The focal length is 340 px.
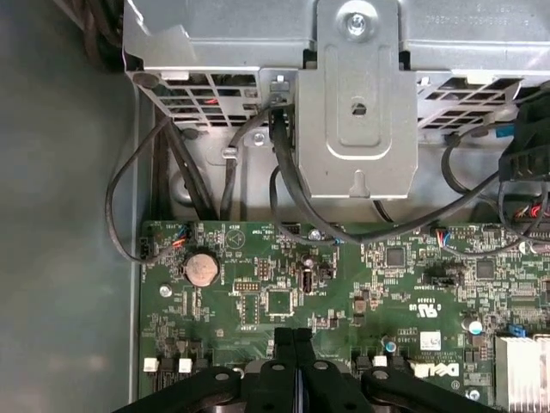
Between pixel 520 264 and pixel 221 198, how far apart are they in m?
0.200

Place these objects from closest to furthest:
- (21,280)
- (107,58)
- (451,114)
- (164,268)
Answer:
(21,280), (107,58), (451,114), (164,268)

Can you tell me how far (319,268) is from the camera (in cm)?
21.5

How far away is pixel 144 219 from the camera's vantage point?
22.1cm

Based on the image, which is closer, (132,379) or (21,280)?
(21,280)

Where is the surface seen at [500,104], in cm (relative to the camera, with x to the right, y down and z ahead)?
(12.1, -5.6, 18.0)

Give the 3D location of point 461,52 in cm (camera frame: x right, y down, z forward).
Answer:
(7.9, -6.6, 14.1)

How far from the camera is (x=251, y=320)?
216 millimetres

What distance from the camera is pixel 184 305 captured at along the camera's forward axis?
21.6 cm

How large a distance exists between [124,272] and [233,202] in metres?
0.081

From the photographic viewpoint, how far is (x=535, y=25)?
0.140m

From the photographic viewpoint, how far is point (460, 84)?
15.6cm

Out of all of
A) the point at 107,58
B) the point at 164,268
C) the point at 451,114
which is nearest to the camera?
the point at 107,58

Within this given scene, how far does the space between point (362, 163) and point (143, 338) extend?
0.568 ft

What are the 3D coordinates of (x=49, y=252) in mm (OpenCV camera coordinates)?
(-88, 17, 133)

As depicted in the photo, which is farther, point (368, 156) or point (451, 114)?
point (451, 114)

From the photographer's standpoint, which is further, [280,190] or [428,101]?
[280,190]

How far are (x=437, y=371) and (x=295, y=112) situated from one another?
186 mm

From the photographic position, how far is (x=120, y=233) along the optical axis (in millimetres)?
193

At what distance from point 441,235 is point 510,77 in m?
0.090

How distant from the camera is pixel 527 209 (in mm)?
214

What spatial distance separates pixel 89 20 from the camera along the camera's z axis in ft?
0.456
